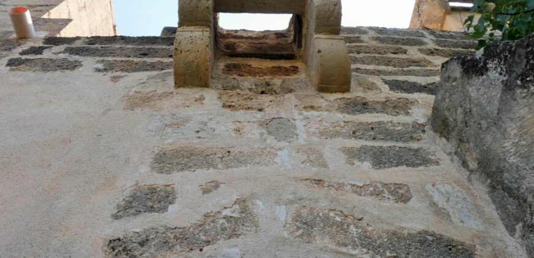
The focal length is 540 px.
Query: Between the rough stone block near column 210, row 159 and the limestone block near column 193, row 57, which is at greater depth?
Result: The limestone block
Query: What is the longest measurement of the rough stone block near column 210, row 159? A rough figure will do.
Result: Approx. 0.5 m
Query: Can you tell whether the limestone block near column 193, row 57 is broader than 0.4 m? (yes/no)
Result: No
